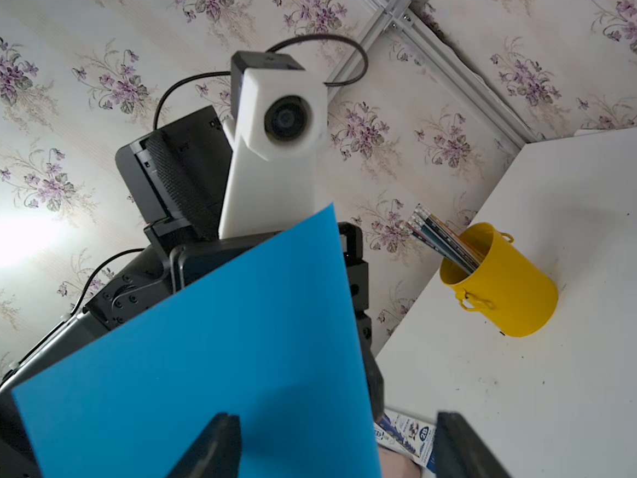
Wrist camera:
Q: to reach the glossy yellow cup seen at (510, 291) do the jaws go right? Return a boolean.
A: true
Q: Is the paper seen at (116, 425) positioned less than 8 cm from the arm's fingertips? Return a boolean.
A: true
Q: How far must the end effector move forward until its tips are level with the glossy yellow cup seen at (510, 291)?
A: about 30.6 cm
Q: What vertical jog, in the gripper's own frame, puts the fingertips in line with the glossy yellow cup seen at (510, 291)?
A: down by 18.3 cm
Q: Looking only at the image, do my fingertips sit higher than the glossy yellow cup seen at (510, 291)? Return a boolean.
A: false
